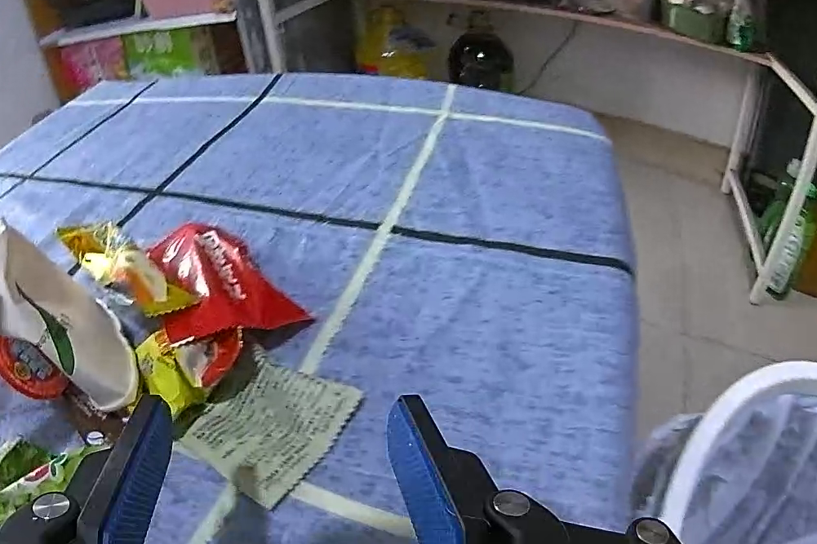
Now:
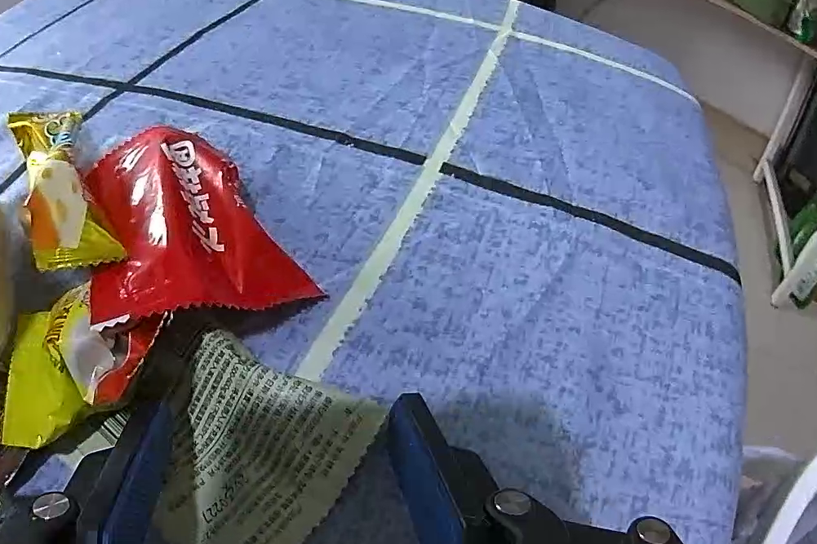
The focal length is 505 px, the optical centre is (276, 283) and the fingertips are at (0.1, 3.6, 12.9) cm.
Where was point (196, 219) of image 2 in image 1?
[225, 281]
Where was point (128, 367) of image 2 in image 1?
[219, 363]
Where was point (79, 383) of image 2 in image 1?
[189, 376]
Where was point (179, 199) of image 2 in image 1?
[212, 269]
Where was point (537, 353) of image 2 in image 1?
[460, 339]
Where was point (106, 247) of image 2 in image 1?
[185, 298]
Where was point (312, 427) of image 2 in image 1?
[314, 403]
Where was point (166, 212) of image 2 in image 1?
[206, 277]
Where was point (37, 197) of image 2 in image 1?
[129, 273]
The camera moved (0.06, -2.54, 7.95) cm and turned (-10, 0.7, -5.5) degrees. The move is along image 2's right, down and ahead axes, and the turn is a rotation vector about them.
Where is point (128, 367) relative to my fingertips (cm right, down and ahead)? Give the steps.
Match in image 1: (219, 363)
Lens distortion: small
Corrected for the turn = (219, 363) rotated by (10, -0.7, 5.5) degrees = (210, 268)
Disparity in y = 268 − 367 = -99 px
Pixels from centre = 268 − 283 = -15 px
Depth = (focal length × move down − pixels from centre × move ahead) / disparity = (505 × (-2.54) − (-15) × 7.95) / (-99) = (-1282.7 − (-119.25)) / (-99) = -1163.45 / (-99) = 11.8 cm
Right of the camera ≈ -3.6 cm
Down from the camera ≈ 2.0 cm
Offset = (right, down, depth) − fingertips = (-3.6, 2.0, 11.8) − (0.1, 3.6, 12.9) = (-3.7, -1.6, -1.1) cm
Is that point where the fingertips would close? no
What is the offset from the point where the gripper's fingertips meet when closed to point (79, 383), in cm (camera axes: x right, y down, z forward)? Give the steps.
Match in image 1: (189, 376)
Lens distortion: small
Corrected for the turn = (189, 376) rotated by (10, -0.7, 5.5) degrees = (180, 278)
Disparity in y = 278 − 383 = -105 px
Pixels from centre = 278 − 283 = -5 px
Depth = (focal length × move down − pixels from centre × move ahead) / disparity = (505 × (-2.54) − (-5) × 7.95) / (-105) = (-1282.7 − (-39.75)) / (-105) = -1242.95 / (-105) = 11.8 cm
Right of the camera ≈ -4.9 cm
Down from the camera ≈ 2.5 cm
Offset = (right, down, depth) − fingertips = (-4.9, 2.5, 11.8) − (0.1, 3.6, 12.9) = (-5.0, -1.1, -1.1) cm
Is that point where the fingertips would close? no
